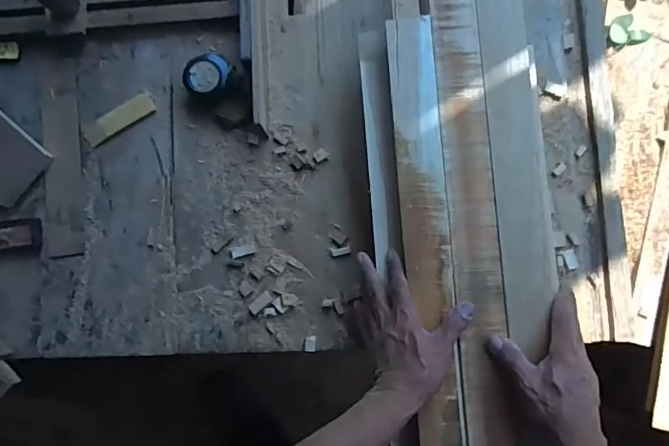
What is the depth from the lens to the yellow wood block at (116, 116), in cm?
66.1
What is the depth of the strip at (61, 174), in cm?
65.8
